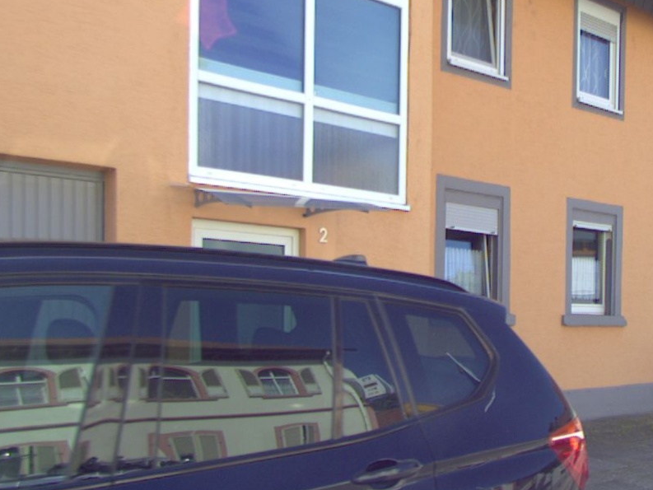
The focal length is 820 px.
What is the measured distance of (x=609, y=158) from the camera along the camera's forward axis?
1112cm

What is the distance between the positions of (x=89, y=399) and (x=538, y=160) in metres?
8.96

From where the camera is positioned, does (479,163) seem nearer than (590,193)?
Yes

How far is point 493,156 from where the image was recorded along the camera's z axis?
32.4 ft

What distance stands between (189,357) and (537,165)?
28.8 feet

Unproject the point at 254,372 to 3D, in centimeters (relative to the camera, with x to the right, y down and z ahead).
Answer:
(-19, 34, 225)

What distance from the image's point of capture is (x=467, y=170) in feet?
31.5

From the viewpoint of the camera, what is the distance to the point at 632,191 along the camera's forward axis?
11400 millimetres

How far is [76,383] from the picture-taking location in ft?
6.47

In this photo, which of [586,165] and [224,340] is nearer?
[224,340]

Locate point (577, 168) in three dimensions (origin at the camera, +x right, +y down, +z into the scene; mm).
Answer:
(3378, -991, 10746)

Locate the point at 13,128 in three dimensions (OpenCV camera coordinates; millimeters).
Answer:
(-2006, -713, 5769)

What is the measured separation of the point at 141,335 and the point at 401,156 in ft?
19.0

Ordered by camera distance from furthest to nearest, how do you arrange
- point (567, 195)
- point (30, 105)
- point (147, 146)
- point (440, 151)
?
1. point (567, 195)
2. point (440, 151)
3. point (147, 146)
4. point (30, 105)

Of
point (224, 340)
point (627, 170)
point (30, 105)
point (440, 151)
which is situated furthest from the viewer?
point (627, 170)

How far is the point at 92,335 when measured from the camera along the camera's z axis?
2.14 metres

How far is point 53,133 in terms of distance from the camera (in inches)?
234

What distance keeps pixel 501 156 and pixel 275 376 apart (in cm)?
817

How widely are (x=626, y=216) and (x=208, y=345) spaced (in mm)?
10281

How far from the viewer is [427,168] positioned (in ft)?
30.4

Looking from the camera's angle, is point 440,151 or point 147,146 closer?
point 147,146

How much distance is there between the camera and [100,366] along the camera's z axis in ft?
6.82

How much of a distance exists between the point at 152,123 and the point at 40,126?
771 millimetres
